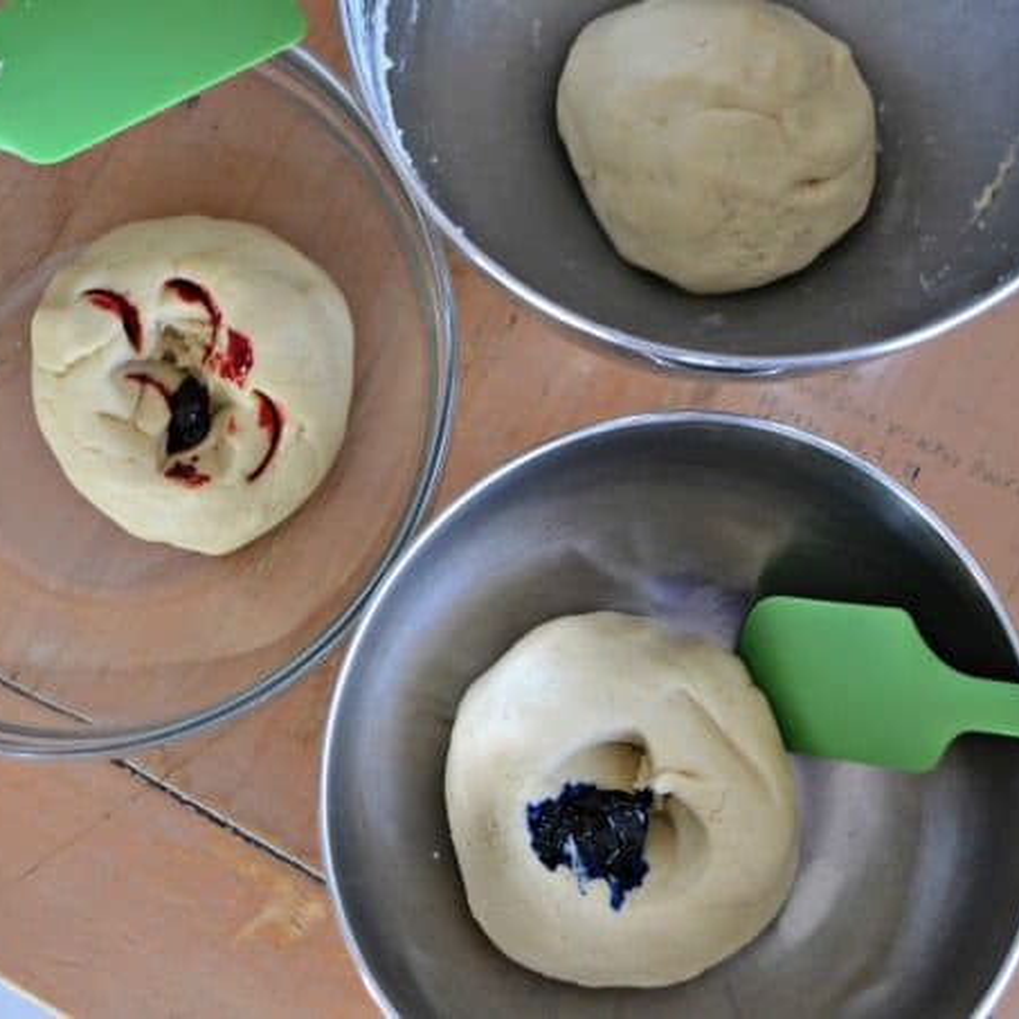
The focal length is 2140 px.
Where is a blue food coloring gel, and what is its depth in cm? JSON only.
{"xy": [592, 835], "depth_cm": 68.9}
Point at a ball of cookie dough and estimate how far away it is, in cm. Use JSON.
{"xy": [621, 801], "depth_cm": 69.3}
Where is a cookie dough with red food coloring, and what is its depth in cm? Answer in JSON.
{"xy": [194, 379], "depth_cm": 74.0}
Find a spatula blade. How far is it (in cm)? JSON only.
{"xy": [849, 682], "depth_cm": 67.8}
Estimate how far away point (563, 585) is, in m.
0.733
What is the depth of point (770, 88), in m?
0.720
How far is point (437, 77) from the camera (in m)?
0.725
